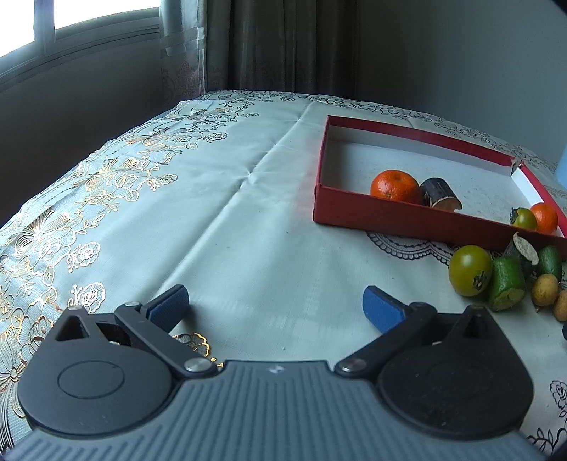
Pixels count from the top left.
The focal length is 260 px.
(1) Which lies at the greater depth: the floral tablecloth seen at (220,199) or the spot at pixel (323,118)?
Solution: the spot at pixel (323,118)
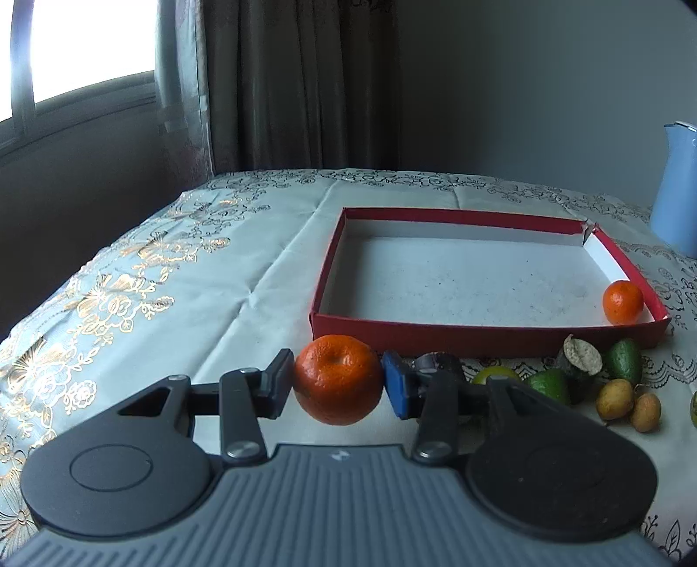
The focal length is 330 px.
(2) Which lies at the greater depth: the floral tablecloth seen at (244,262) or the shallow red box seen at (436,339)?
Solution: the floral tablecloth
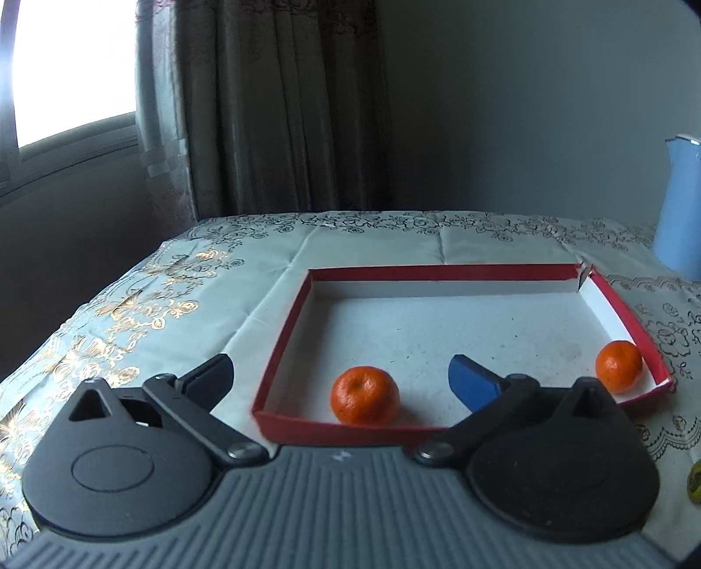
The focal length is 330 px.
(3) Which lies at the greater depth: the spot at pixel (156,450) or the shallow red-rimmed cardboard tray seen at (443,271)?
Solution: the shallow red-rimmed cardboard tray seen at (443,271)
